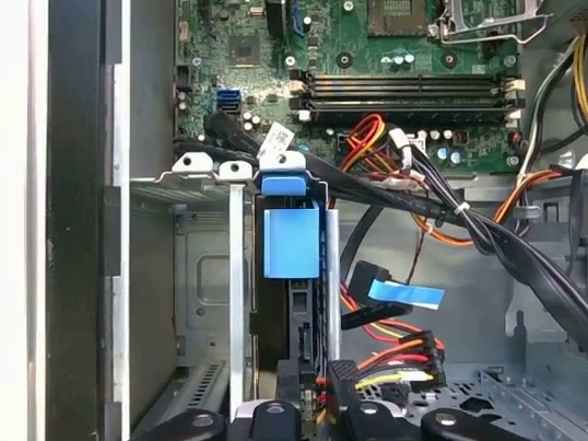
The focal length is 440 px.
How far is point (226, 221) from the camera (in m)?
0.32
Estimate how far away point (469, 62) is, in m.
0.31
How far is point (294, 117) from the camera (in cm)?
30.5
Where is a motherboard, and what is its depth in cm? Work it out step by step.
Pixel: (306, 38)
Opposite edges: (176, 60), (517, 60)
Span in the image = 517 - 176 = 341 px
True span ≈ 24.2 cm
Distance = focal length × true span / span in the image = 440 × 24.2 / 341 = 31.2 cm
